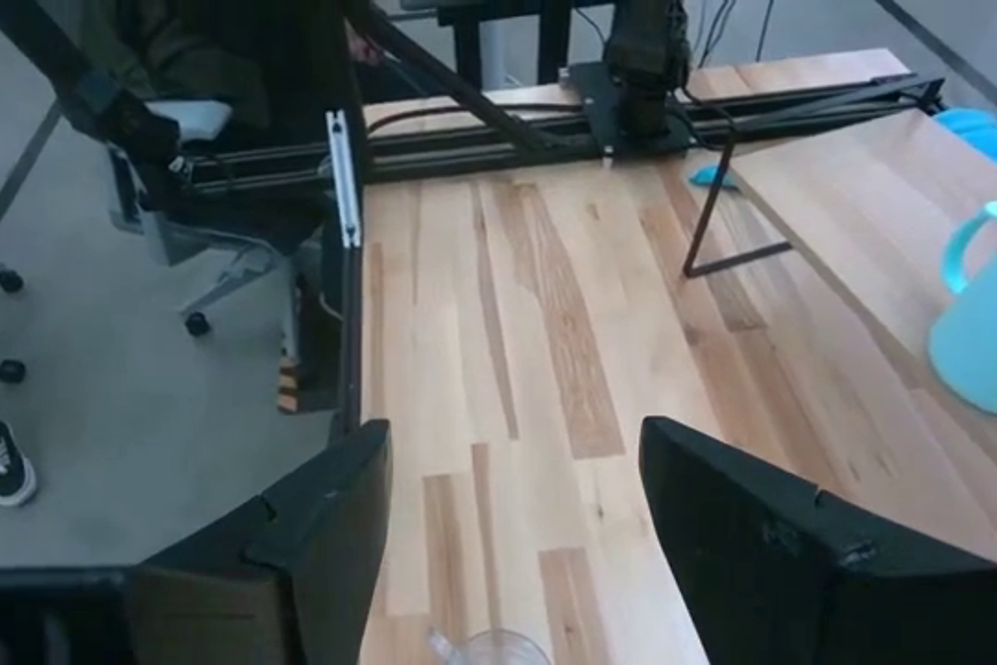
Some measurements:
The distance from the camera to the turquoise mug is 32.9 centimeters.
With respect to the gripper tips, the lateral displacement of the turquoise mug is 28.2 centimeters to the right.
